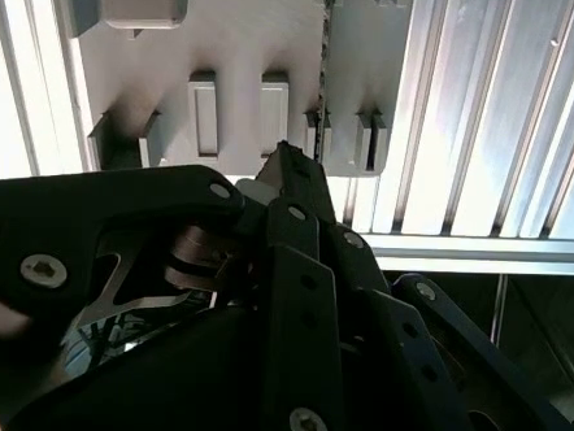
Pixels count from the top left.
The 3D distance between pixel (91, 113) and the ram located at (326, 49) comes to 17 centimeters.
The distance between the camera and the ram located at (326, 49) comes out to 32 centimeters.
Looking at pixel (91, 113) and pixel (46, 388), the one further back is pixel (91, 113).
